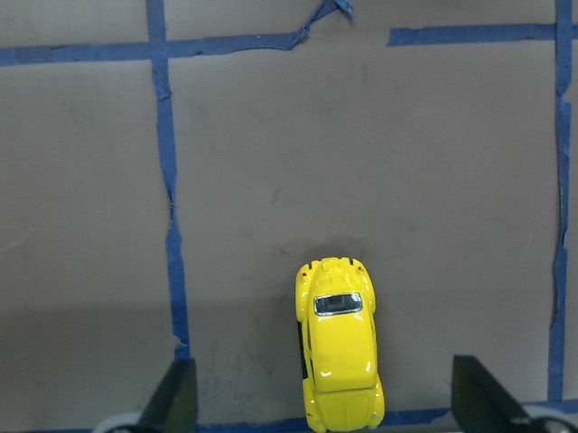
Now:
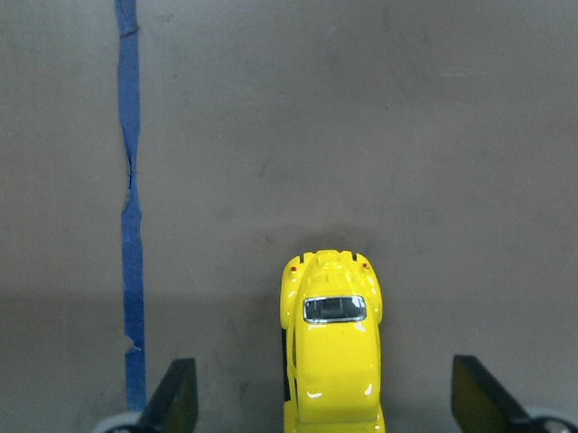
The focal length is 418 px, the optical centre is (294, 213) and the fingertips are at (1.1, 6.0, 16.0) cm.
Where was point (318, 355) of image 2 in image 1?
[327, 340]
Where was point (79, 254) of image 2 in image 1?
[135, 274]
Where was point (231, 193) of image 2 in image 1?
[251, 218]
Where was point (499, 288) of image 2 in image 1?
[468, 279]
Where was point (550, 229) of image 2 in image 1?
[504, 229]
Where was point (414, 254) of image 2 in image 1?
[398, 257]
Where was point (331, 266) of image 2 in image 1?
[333, 270]
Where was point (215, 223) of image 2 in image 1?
[240, 242]
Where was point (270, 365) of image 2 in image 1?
[290, 351]
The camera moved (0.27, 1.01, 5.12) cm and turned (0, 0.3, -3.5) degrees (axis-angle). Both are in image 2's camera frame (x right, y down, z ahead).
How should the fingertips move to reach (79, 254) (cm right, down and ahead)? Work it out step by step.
Same point in image 1: (135, 274)
Lens distortion: small
Corrected for the turn = (135, 274) rotated by (0, -0.3, 3.5) degrees = (129, 264)
Disparity in x = 129 − 79 = 50 px
Pixels from centre = 129 − 294 = -165 px
Depth = (focal length × move right − pixels from centre × move ahead) ÷ disparity = (418 × 0.27 − (-165) × 5.12) ÷ 50 = (112.86 − (-844.8)) ÷ 50 = 957.66 ÷ 50 = 19.2 cm
Right of the camera = (x − centre x) × depth ÷ focal length = (79 − 294) × 19.2 ÷ 418 = -9.9 cm
Down from the camera = (y − centre y) × depth ÷ focal length = (254 − 213) × 19.2 ÷ 418 = 1.9 cm
Offset = (right, down, depth) − fingertips = (-9.9, 1.9, 19.2) − (1.1, 6.0, 16.0) = (-11.0, -4.1, 3.2) cm
Between the fingers? no
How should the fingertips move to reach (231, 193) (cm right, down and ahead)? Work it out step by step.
Same point in image 1: (251, 218)
Lens distortion: small
Corrected for the turn = (251, 218) rotated by (0, -0.3, 3.5) degrees = (249, 215)
Disparity in y = 215 − 193 = 22 px
Pixels from centre = 215 − 213 = 2 px
Depth = (focal length × move down − pixels from centre × move ahead) ÷ disparity = (418 × 1.01 − 2 × 5.12) ÷ 22 = (422.18 − 10.24) ÷ 22 = 411.94 ÷ 22 = 18.7 cm
Right of the camera = (x − centre x) × depth ÷ focal length = (231 − 294) × 18.7 ÷ 418 = -2.8 cm
Down from the camera = (y − centre y) × depth ÷ focal length = (193 − 213) × 18.7 ÷ 418 = -0.9 cm
Offset = (right, down, depth) − fingertips = (-2.8, -0.9, 18.7) − (1.1, 6.0, 16.0) = (-3.9, -6.9, 2.7) cm
Between the fingers? no
